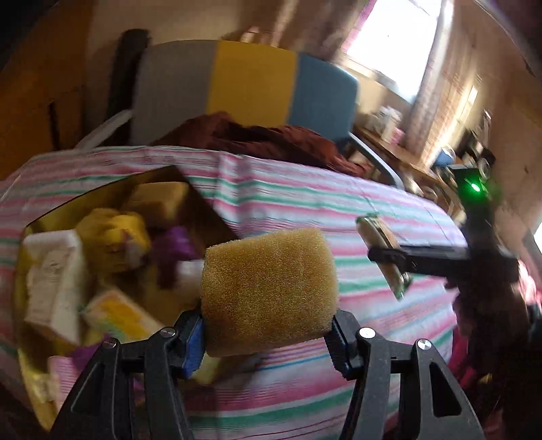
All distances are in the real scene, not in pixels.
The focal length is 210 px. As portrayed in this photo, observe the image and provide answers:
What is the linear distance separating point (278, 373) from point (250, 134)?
58.5cm

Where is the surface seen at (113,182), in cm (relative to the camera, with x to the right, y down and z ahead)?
(-21.7, -7.7, 23.2)

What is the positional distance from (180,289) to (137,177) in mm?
184

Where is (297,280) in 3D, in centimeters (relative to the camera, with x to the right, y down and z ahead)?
(1.4, 2.0, 9.4)

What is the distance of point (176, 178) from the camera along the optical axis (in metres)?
0.273

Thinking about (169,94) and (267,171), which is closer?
(267,171)

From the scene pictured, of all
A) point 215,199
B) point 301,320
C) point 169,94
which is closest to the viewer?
point 301,320

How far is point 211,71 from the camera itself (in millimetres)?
679

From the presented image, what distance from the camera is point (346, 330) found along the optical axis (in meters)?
0.080

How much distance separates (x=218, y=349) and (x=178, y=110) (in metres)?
0.983

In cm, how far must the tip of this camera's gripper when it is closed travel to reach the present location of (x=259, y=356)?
9.6

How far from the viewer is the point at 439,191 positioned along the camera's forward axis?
137.5 cm

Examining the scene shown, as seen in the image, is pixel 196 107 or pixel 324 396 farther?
pixel 196 107

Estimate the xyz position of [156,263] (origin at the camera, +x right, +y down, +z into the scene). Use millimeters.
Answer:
(-117, 28, 198)

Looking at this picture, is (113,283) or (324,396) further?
(113,283)

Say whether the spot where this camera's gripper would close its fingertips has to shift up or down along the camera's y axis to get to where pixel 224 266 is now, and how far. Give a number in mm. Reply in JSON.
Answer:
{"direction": "up", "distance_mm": 20}

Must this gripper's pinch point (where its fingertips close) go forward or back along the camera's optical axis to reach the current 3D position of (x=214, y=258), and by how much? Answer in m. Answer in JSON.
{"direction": "back", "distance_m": 0.029}

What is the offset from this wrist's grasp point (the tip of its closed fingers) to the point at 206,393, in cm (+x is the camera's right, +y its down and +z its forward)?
(-5.3, 10.5, 1.1)

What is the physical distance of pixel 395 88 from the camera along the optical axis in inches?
40.54

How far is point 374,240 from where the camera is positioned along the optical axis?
249 millimetres

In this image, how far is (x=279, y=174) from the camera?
0.432 m

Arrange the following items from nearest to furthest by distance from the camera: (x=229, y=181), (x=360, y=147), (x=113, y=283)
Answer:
1. (x=113, y=283)
2. (x=229, y=181)
3. (x=360, y=147)

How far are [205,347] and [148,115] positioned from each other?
102.5cm

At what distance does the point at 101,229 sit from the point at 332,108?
1.070 m

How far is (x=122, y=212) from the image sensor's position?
0.714ft

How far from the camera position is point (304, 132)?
1.989 ft

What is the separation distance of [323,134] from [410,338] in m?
0.984
